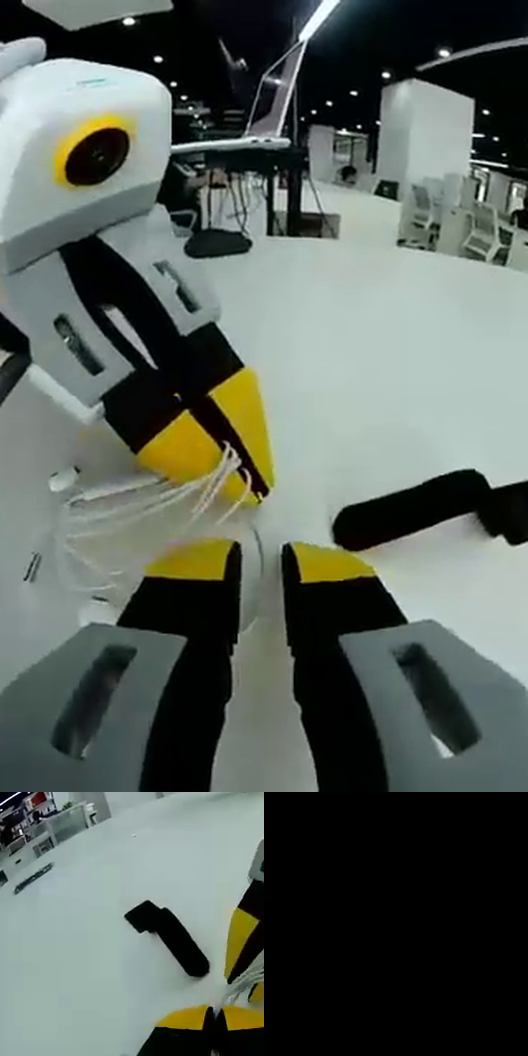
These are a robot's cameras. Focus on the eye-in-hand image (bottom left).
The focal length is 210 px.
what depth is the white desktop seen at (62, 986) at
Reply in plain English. It's roughly 194 millimetres from the lens.
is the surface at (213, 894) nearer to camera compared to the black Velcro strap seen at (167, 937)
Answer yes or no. No.
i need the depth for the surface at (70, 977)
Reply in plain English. That's 199 millimetres.
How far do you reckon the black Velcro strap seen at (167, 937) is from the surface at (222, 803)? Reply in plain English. Just about 575 millimetres.
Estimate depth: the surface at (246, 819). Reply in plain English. It's roughly 354 millimetres from the lens.
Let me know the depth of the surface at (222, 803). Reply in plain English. The depth is 523 millimetres.
